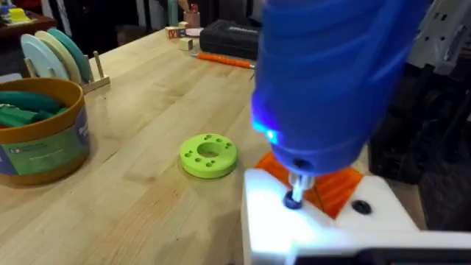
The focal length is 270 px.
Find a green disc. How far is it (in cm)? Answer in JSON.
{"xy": [208, 151], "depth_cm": 42.7}
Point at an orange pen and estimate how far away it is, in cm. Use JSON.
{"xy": [232, 62], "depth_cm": 74.2}
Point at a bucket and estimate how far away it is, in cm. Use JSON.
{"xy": [45, 146], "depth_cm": 32.7}
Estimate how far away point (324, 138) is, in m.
0.109
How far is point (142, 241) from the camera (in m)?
0.305
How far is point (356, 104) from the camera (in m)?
0.098
